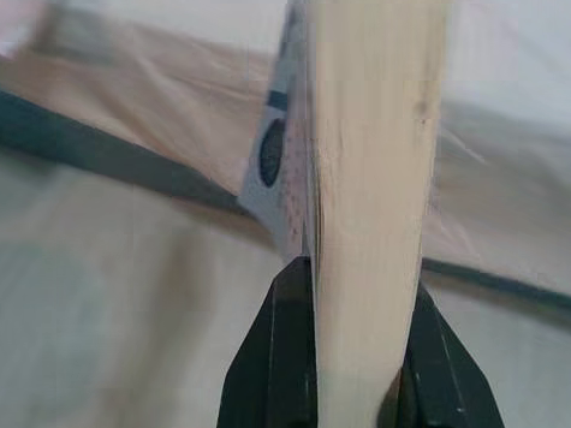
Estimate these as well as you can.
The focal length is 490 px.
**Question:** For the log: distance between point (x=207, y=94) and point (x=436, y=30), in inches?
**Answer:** Looks like 18.2 in.

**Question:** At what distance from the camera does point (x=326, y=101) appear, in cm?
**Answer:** I'd say 6.7 cm.

